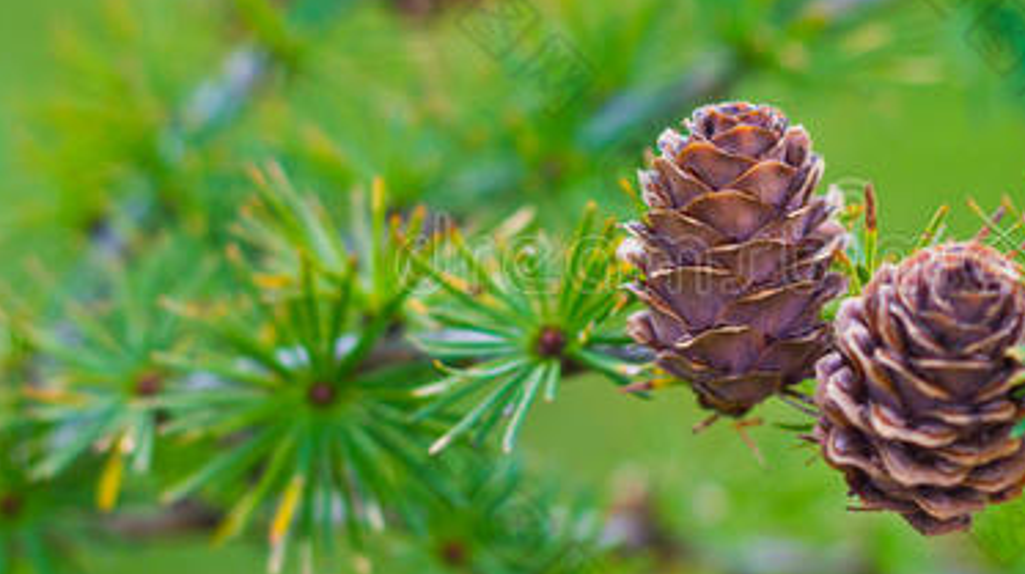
Depth estimate for the brown pine cone at (735, 256), please.
Answer:
21.0 centimetres
how far away is the spot at pixel (303, 435) from the camera in this shot
Answer:
23.8 centimetres
Which is the far one, the spot at pixel (539, 311) or the spot at pixel (388, 26)?
Answer:
the spot at pixel (388, 26)
Along the viewing direction, how far away is the spot at pixel (776, 210)?
Answer:
21.1 centimetres
